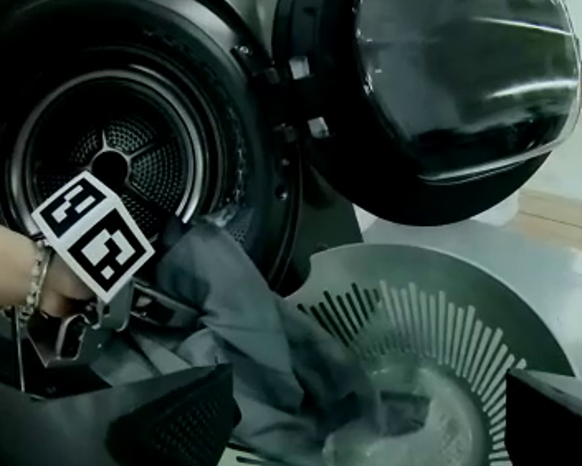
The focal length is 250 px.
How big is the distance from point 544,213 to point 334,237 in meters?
0.92

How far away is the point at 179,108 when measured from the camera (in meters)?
0.62

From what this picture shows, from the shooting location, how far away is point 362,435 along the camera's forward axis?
340 millimetres

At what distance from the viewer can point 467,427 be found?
262 mm

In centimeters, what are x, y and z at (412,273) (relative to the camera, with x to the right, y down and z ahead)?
(14.2, 4.8, 26.8)

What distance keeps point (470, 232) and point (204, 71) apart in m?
0.76

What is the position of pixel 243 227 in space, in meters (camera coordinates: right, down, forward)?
(-0.064, -0.008, 0.348)

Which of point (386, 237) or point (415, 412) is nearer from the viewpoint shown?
point (415, 412)

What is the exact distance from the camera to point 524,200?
2.439 feet

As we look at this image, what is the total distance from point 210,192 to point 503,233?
858mm

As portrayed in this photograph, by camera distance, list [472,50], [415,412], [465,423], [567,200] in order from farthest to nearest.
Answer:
[567,200] > [415,412] > [465,423] > [472,50]

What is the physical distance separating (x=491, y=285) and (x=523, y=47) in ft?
0.97

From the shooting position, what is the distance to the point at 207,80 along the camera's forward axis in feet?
0.89

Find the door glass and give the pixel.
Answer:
[473, 52]

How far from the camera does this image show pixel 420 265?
252 millimetres

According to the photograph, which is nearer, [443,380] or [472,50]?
[472,50]

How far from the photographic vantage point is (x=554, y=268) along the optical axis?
0.39 metres

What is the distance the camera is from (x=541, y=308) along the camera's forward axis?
1.107ft
